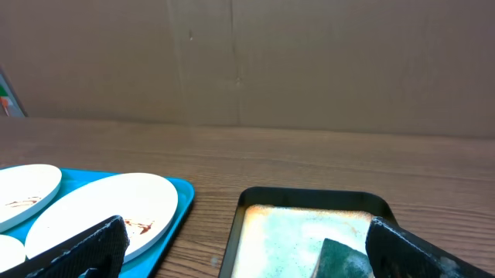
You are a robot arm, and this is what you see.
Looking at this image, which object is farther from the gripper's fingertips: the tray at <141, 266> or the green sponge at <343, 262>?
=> The tray.
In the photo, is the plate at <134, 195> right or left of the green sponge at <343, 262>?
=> Left.
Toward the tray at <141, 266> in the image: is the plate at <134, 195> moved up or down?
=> Down.
